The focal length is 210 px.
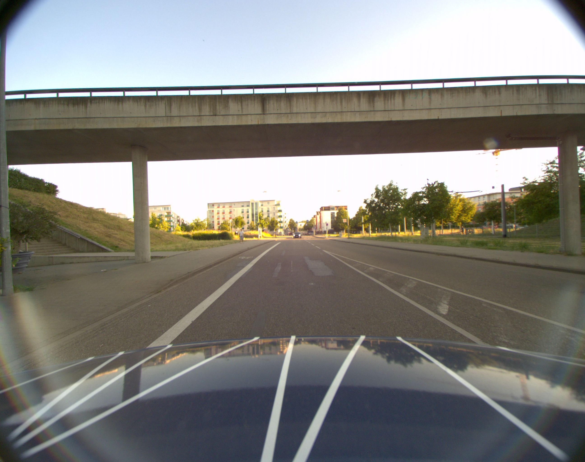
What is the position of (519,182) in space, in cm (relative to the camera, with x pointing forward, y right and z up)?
(2432, 2678, 603)

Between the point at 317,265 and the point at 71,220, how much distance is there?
2088 centimetres

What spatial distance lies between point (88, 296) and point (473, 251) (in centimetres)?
1824

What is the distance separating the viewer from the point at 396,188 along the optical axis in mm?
25831

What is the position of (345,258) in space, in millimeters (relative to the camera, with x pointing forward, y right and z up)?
(11729, 2969, -1435)

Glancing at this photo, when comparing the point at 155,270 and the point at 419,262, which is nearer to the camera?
the point at 155,270

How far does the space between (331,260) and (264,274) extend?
429 cm

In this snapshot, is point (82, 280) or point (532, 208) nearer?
point (82, 280)

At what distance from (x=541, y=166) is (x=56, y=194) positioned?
5117 cm

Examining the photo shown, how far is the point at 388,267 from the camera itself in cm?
886

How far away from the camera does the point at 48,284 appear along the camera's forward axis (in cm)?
660

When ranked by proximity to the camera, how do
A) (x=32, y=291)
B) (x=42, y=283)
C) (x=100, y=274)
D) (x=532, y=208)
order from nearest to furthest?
(x=32, y=291) < (x=42, y=283) < (x=100, y=274) < (x=532, y=208)

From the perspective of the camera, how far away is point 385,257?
12.2 metres

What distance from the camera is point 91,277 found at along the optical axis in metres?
7.41

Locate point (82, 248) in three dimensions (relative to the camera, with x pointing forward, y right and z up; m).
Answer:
(14.40, -14.80, -1.05)

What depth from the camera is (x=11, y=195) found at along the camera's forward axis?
1580 cm

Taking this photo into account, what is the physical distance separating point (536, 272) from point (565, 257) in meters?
4.05

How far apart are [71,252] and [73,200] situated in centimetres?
1061

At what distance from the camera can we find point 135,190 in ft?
31.2

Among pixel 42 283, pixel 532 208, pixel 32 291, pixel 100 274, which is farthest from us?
pixel 532 208

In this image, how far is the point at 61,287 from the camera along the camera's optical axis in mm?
6068

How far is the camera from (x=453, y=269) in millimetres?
8264

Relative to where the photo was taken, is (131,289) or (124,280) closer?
(131,289)
